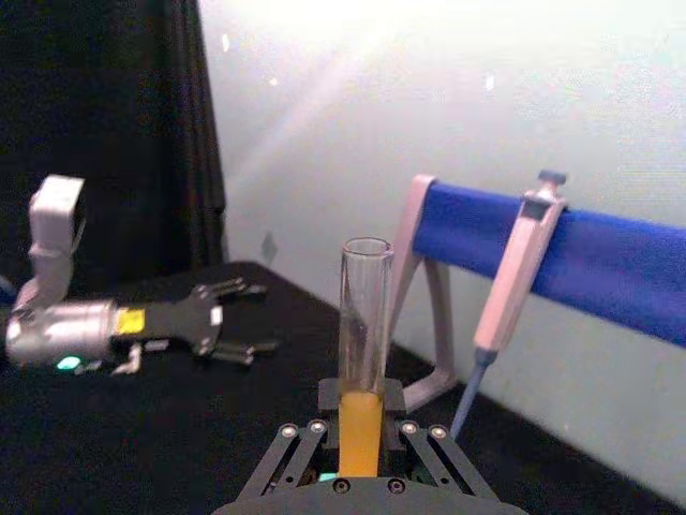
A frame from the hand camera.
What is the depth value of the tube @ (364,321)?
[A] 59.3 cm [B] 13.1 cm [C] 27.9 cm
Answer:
B
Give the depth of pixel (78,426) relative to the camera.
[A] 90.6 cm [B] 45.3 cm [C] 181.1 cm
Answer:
B
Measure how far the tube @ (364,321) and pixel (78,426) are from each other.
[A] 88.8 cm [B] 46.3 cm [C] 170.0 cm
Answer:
B
